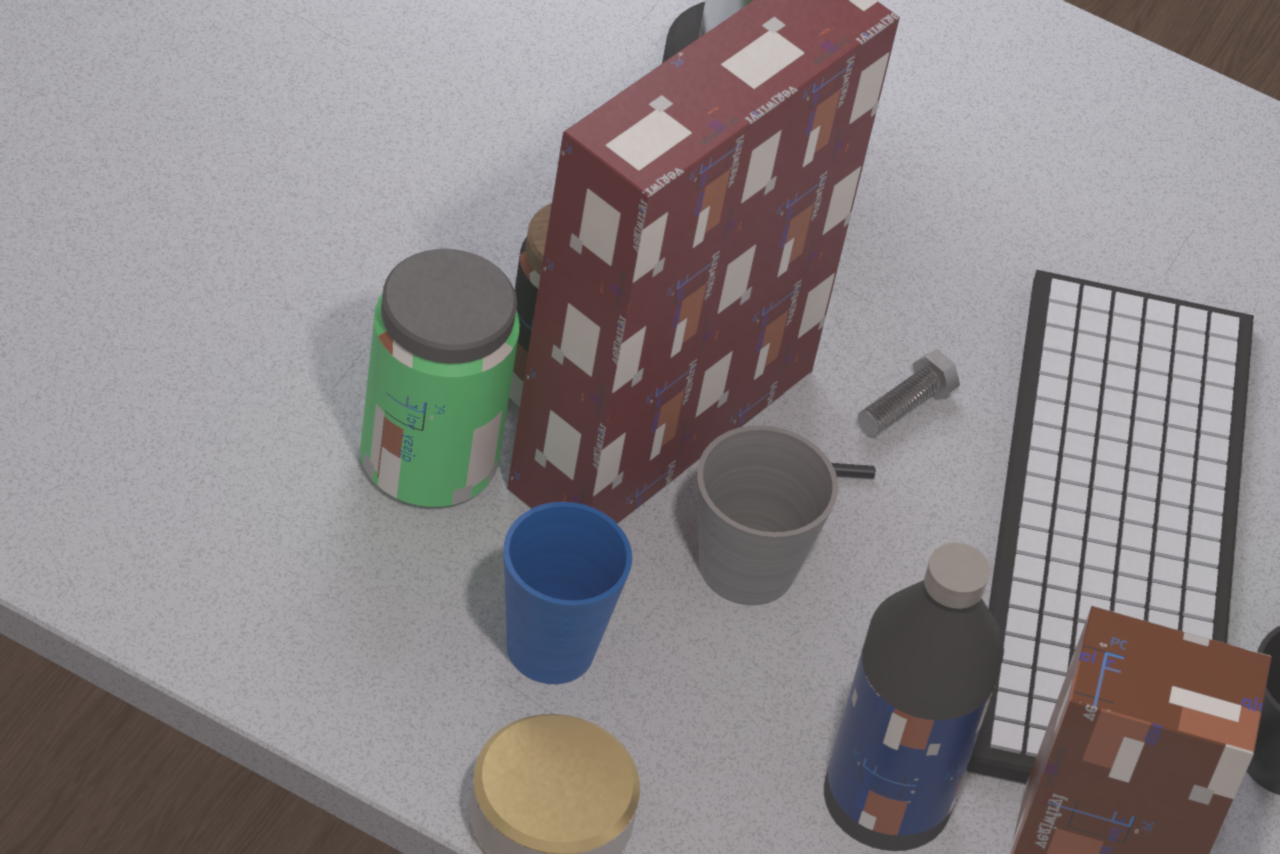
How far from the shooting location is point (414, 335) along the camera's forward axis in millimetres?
1925

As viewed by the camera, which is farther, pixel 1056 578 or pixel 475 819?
pixel 1056 578

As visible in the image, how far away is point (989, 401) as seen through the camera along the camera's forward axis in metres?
2.126

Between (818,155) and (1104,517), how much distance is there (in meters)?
0.283

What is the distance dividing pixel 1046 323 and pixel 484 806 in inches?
19.24

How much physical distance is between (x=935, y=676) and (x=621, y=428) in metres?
0.243

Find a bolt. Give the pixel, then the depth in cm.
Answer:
(911, 391), 209.9 cm

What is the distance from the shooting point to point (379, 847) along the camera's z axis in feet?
9.816

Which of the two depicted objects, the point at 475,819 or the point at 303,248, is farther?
the point at 303,248

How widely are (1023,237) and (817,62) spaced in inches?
14.53

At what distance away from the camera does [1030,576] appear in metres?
2.026

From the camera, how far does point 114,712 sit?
304.3 cm

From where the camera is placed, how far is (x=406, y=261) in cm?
195.6

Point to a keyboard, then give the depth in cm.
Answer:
(1111, 488), 207.3 cm

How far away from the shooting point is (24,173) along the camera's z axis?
2.144 meters

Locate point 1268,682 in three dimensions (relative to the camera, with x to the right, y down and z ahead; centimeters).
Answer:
(33.3, 13.6, 197.5)

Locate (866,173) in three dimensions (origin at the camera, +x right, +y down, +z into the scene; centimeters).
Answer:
(13.6, -15.2, 222.9)

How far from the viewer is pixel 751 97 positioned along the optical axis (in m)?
1.855

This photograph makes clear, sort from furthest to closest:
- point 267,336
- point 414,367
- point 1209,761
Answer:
point 267,336 > point 414,367 > point 1209,761
